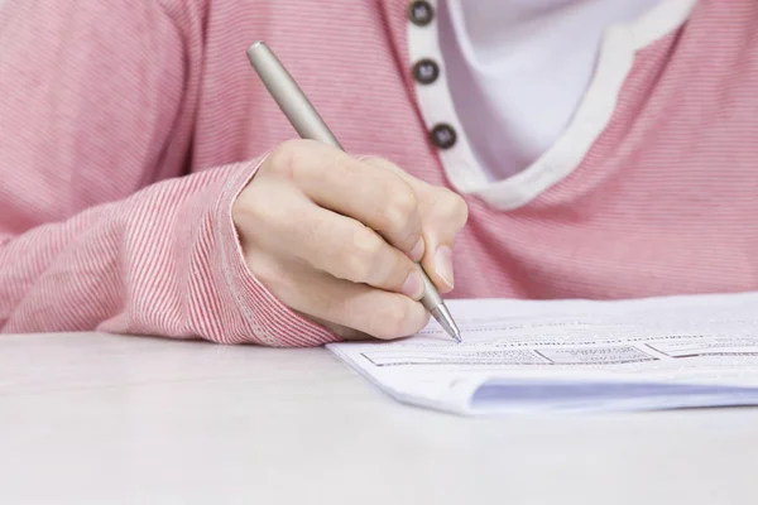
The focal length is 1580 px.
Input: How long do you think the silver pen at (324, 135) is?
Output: 13.2 cm
